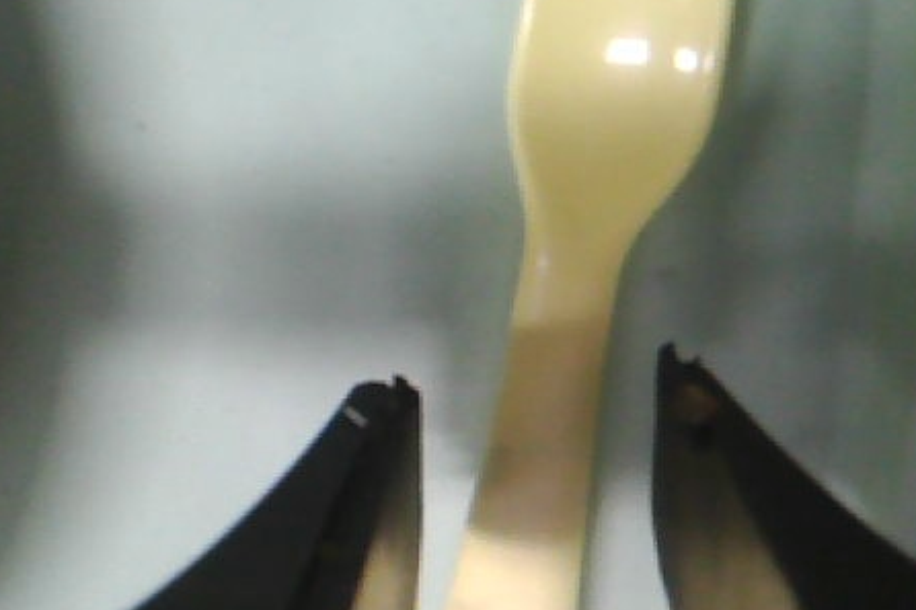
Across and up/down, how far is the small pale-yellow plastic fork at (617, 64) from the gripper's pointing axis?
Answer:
0.4 in to the right, then 1.6 in up.
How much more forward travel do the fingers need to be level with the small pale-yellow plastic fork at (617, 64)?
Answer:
Approximately 0.9 in.
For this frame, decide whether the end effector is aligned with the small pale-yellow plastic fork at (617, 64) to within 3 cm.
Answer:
No.
